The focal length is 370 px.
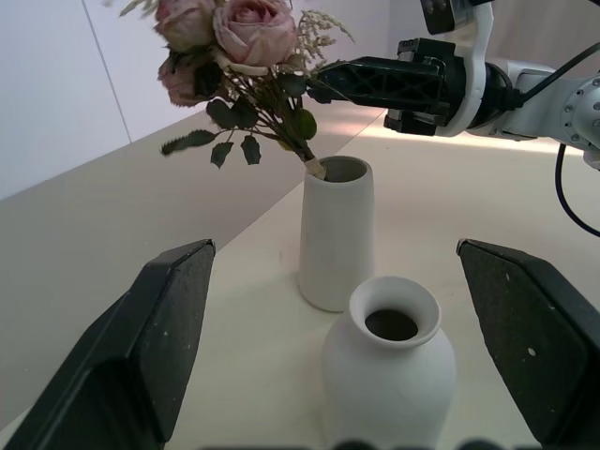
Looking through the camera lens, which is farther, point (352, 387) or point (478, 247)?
point (352, 387)

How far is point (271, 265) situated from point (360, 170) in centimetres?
16.1

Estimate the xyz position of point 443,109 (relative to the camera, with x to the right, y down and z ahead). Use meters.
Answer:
(0.093, -0.077, 0.238)

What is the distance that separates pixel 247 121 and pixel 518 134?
210mm

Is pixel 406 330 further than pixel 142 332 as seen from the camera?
Yes

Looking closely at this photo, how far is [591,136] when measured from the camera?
0.260 m

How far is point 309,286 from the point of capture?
1.152 feet

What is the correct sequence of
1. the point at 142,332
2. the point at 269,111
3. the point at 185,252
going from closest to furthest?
the point at 142,332
the point at 185,252
the point at 269,111

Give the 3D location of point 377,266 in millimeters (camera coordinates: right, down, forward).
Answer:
(84, 44, 404)

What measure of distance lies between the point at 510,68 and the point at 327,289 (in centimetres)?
22.8

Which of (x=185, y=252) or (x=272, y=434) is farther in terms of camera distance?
(x=272, y=434)

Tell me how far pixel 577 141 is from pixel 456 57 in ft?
0.382

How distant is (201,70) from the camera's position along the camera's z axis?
0.223 metres

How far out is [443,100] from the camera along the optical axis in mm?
240

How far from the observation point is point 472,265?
97 millimetres

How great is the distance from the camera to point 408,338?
0.199m

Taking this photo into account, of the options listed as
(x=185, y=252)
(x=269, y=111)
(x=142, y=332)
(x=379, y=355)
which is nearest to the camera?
(x=142, y=332)

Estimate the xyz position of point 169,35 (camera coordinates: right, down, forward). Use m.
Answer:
(-0.075, -0.110, 0.208)

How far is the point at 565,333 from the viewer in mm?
62

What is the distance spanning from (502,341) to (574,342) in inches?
0.89

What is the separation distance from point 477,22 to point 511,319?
22.8 cm

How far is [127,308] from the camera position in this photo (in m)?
0.065

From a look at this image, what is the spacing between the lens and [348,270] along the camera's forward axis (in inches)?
13.12
